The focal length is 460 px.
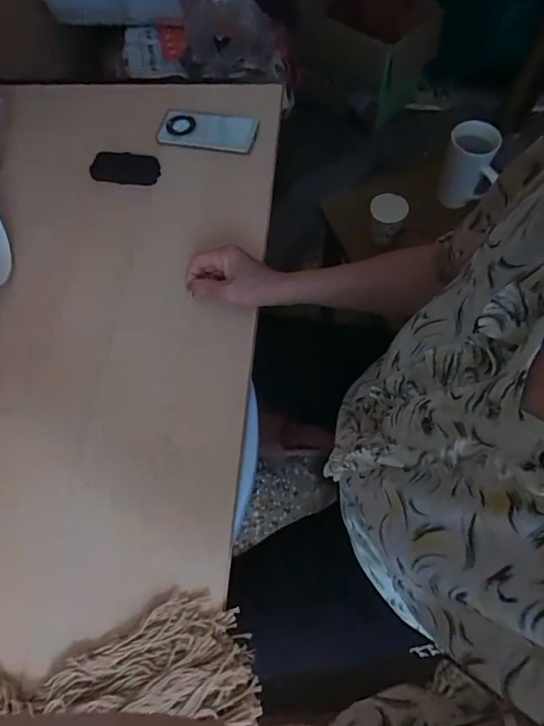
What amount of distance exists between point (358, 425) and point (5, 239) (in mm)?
569

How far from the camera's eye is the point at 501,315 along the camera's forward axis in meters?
0.28

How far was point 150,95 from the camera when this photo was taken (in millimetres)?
845

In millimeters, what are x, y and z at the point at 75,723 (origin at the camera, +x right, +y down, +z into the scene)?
(-113, 207, 262)

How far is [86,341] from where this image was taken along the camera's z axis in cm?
50.6

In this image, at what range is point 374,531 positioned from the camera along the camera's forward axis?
35.7 centimetres

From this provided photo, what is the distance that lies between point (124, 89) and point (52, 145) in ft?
0.77

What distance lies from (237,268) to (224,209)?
332 millimetres

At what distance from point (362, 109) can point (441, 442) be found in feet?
5.87

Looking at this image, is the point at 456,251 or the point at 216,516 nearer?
the point at 456,251

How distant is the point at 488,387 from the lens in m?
0.28

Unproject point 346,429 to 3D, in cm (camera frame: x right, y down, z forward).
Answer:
(8.4, 7.5, 51.4)

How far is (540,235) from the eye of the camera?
0.29 m

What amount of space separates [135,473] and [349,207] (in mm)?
797

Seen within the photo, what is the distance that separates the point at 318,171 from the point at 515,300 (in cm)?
172.6

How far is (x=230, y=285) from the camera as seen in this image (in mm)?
586

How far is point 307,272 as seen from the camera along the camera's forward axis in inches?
23.10

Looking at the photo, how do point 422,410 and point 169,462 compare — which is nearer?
point 422,410

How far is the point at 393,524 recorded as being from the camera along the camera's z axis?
0.32 metres

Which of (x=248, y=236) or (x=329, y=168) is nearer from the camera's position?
(x=248, y=236)

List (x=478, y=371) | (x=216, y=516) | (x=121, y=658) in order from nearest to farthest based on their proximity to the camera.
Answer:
(x=478, y=371)
(x=121, y=658)
(x=216, y=516)

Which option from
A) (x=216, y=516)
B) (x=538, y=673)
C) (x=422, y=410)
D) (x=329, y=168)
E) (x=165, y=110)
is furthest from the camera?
(x=329, y=168)

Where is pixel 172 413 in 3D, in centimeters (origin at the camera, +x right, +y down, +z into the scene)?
(-12.1, 6.2, 55.7)
